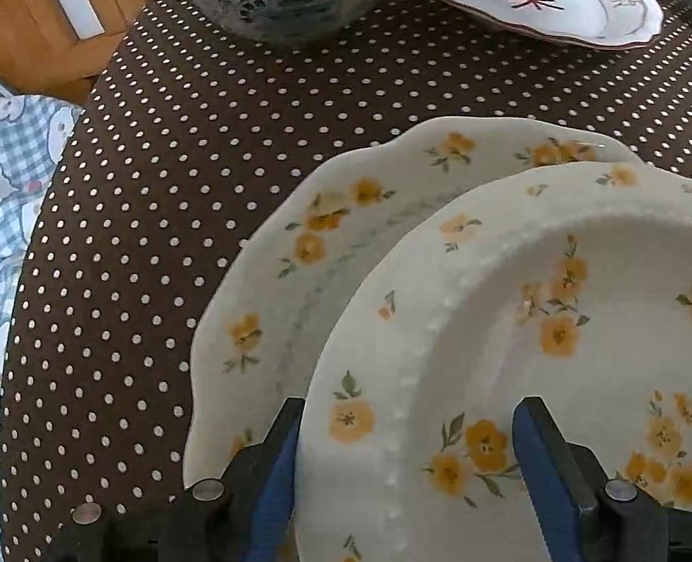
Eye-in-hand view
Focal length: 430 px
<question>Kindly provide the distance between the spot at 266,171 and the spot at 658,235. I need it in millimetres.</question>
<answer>154 mm.</answer>
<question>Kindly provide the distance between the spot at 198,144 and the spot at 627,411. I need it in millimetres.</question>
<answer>205 mm.</answer>
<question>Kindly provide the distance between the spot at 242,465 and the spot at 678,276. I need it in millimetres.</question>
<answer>144 mm.</answer>
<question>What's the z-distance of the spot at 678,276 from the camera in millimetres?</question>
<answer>114 mm.</answer>
